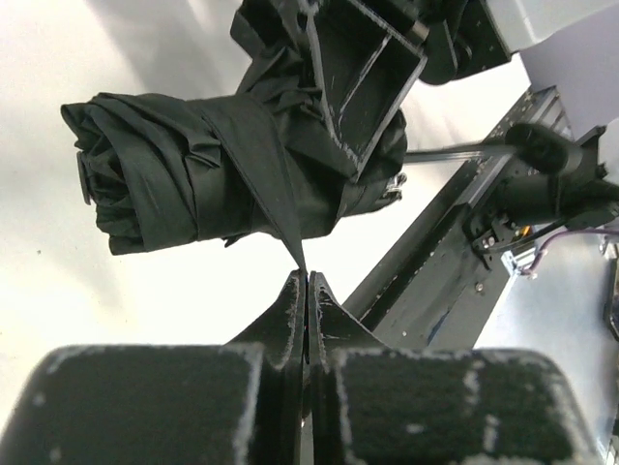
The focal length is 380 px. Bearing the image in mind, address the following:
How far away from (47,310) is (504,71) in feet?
2.014

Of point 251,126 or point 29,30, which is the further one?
point 29,30

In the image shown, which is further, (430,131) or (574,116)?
(574,116)

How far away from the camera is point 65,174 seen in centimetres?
20.9

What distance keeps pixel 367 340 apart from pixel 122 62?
0.239 metres

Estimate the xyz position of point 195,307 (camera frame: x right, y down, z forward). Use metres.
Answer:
(-0.076, 0.049, 0.243)

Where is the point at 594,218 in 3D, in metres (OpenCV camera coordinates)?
(0.280, -0.013, 0.370)

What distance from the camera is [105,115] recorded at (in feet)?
0.413

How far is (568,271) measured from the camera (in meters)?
0.588

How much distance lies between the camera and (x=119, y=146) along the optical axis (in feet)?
0.396

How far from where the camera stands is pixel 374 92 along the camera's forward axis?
7.25 inches

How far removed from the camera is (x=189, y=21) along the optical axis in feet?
0.866

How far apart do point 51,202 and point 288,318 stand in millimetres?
178

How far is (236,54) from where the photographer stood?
0.284 m

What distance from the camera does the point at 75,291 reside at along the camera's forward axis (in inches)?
8.11

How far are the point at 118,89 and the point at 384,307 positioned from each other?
26.8 cm

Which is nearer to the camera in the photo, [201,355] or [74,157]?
[201,355]

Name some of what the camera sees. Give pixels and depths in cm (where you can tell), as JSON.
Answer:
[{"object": "wrap strap", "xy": [290, 229], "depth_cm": 14.4}, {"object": "rolled canopy", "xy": [184, 166]}]
